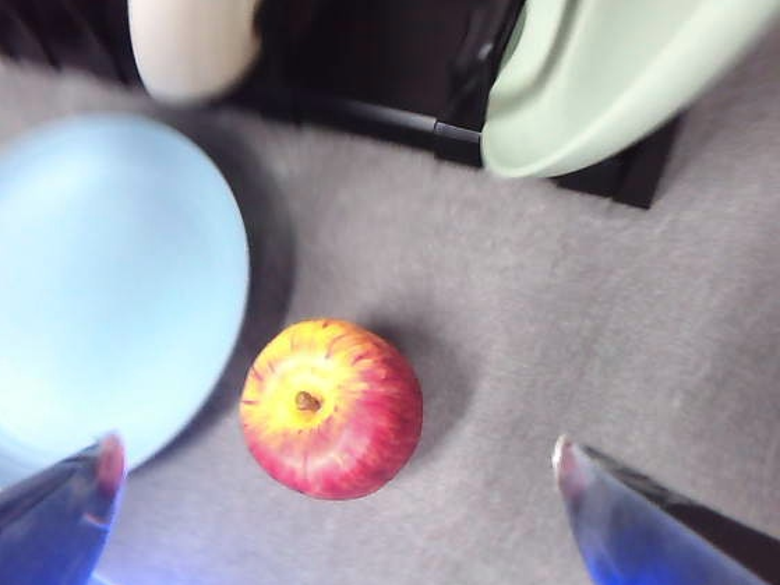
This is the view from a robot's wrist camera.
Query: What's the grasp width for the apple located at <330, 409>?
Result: To fit around the apple located at <330, 409>, the fingers should spread 6.9 centimeters.
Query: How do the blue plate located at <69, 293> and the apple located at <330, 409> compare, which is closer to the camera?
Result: Of the blue plate located at <69, 293> and the apple located at <330, 409>, the camera is closer to the apple.
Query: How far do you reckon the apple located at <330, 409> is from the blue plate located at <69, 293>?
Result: The actual distance between the apple located at <330, 409> and the blue plate located at <69, 293> is close to 19.1 centimeters.
